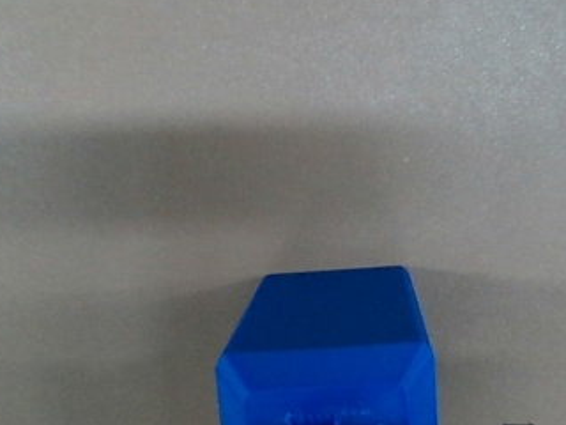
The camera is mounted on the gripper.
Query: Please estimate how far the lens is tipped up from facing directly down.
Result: around 10°
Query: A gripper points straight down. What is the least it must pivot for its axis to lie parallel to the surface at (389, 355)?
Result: around 21°
